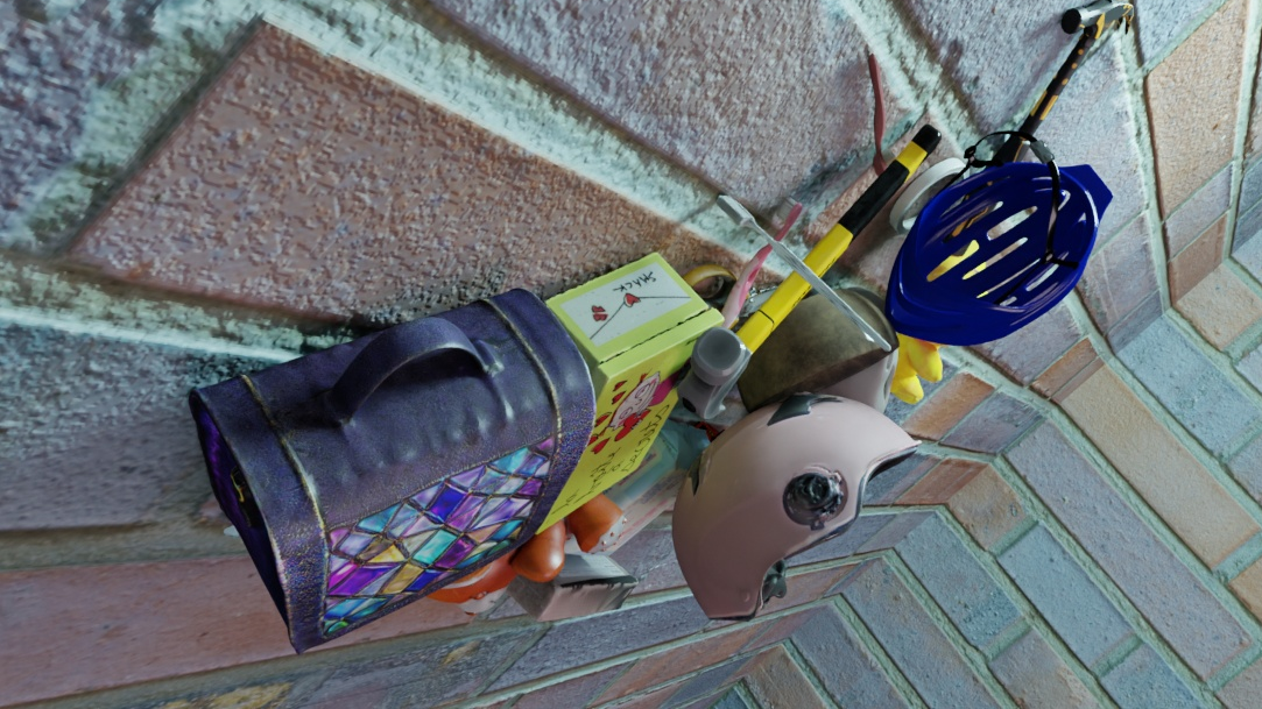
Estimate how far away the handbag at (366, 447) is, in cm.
66.1
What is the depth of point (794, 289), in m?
0.84
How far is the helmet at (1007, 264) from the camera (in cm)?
99.1
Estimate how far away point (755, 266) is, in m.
0.89
